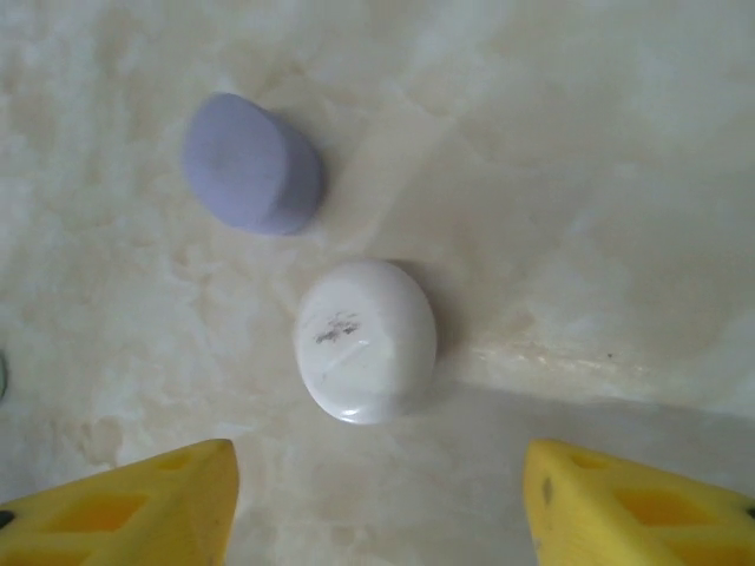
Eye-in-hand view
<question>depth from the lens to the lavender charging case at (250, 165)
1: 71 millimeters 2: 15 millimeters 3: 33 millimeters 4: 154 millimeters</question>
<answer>4</answer>
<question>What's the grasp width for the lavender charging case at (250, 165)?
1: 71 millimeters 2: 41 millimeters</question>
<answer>2</answer>
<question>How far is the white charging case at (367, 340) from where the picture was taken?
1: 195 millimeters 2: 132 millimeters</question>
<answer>2</answer>
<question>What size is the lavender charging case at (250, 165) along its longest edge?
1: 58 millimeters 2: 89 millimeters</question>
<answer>1</answer>
